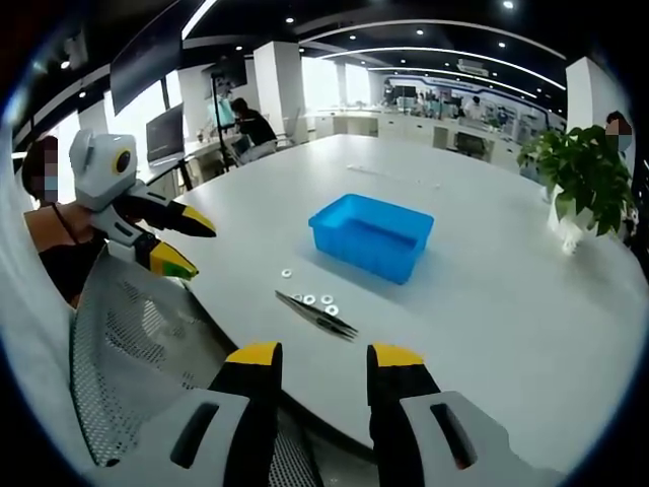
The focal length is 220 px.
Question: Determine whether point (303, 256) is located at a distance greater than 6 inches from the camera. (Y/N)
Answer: Y

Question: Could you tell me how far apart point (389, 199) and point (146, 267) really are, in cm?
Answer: 47.6

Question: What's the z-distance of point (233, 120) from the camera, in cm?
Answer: 159.6

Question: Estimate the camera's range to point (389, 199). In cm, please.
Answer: 47.8

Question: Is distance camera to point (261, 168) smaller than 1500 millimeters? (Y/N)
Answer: Y

